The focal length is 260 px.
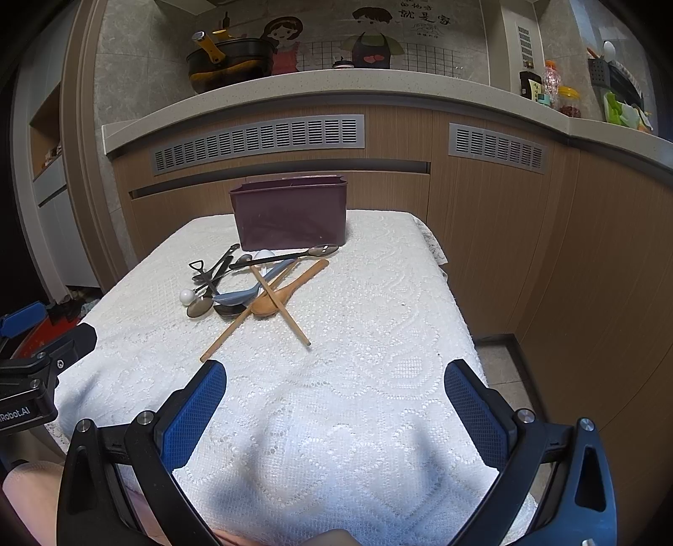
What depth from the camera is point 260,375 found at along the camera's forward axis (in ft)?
0.69

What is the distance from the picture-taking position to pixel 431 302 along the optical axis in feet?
0.95

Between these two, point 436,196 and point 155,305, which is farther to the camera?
point 436,196

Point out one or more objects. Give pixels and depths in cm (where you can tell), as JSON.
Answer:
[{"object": "white lace cloth", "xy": [378, 315]}, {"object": "wooden spoon", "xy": [263, 306], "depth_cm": 28.2}, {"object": "dark purple divided holder", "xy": [290, 218], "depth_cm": 38.4}, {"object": "blue spoon", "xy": [237, 296], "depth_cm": 28.8}]

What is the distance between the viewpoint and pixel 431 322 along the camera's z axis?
259mm

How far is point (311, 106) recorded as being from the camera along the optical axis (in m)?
0.46

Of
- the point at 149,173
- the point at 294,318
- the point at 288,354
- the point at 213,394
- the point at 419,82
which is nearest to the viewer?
the point at 213,394

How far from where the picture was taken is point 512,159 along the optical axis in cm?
46.2

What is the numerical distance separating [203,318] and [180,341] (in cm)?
4.2

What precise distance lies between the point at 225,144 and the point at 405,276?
0.52m

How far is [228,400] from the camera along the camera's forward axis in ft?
0.61

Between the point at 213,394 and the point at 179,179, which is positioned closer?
the point at 213,394

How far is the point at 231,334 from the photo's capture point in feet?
0.83

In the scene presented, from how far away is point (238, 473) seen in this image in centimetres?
13.4

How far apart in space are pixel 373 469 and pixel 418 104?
24.08 inches

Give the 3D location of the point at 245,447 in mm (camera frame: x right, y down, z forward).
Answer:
(-65, 118, 152)

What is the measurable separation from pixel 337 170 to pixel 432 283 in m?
0.36

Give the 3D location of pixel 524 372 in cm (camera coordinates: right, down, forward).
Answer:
(69.2, 32.0, 71.9)
